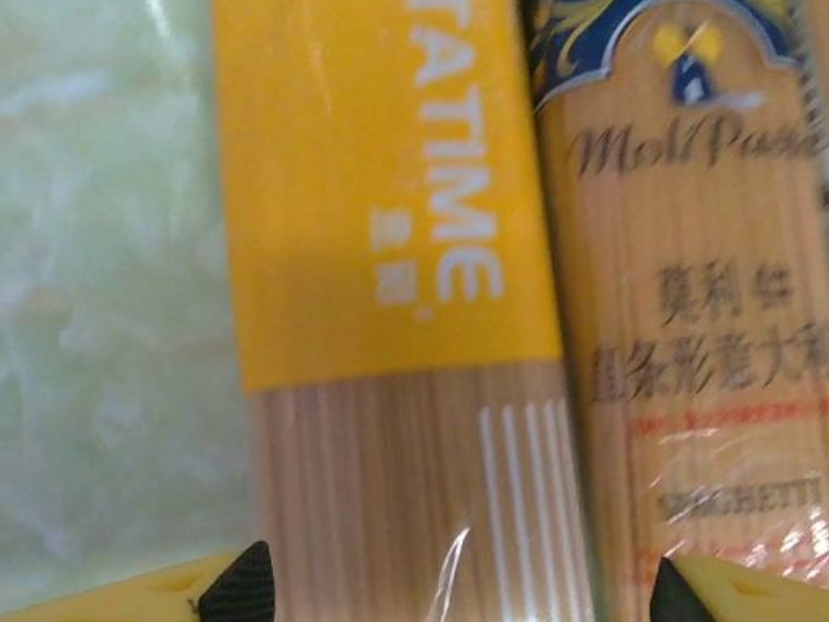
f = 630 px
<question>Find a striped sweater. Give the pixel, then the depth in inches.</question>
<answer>I can't spot any striped sweater.</answer>
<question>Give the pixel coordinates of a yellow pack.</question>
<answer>(x=392, y=285)</answer>
